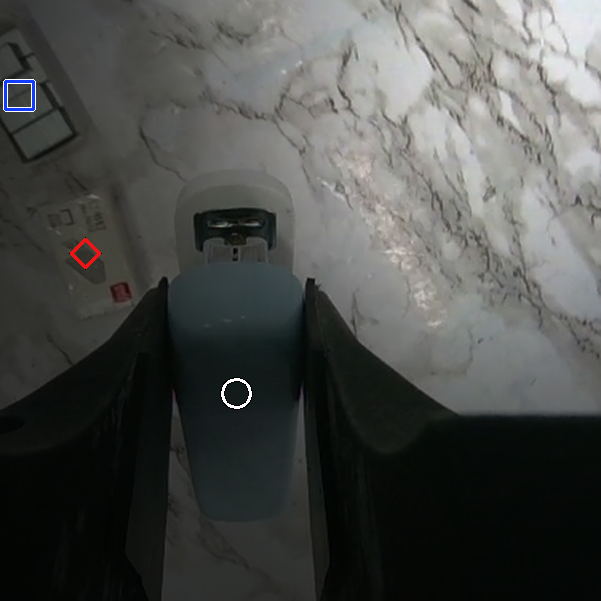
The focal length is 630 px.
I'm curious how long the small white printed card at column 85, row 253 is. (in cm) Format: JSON {"estimate_cm": 5.1}
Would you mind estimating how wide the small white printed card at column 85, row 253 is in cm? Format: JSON {"estimate_cm": 3.1}
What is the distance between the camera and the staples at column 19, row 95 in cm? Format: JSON {"estimate_cm": 26.3}
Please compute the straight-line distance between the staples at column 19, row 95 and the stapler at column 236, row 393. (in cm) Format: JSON {"estimate_cm": 18.5}
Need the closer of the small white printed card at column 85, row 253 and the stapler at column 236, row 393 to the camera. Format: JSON {"estimate": "stapler"}
